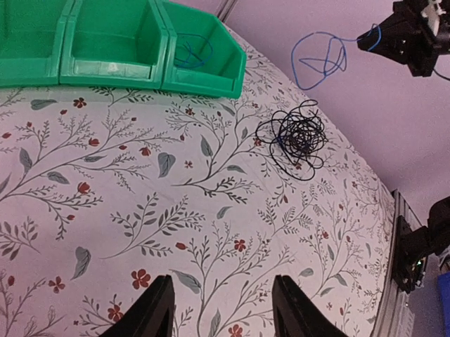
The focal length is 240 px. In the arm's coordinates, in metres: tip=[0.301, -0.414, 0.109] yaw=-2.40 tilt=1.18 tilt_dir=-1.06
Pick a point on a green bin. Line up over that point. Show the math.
Green bin: pixel (116, 40)
Spot straight below the gripper: (160, 303)
Error right in the image ≈ -0.143 m
Error up in the image ≈ 0.345 m
Image right, in the arm's axes = (cos(yaw), sin(yaw)) = (cos(-2.40), sin(-2.40)) = (-0.737, -0.675)
Image up, in the arm's axes = (-sin(yaw), cos(yaw)) = (0.675, -0.737)
Move = error right × image right + error up × image up = -0.143 × (-0.737, -0.675) + 0.345 × (0.675, -0.737) = (0.338, -0.158) m
Goal = tip + move = (0.301, -0.414) + (0.338, -0.158) = (0.639, -0.572) m
Distance to move = √(0.338² + (-0.158)²) = 0.373 m
Already lined up (within 0.02 m)? 0.373 ≥ 0.02, so no
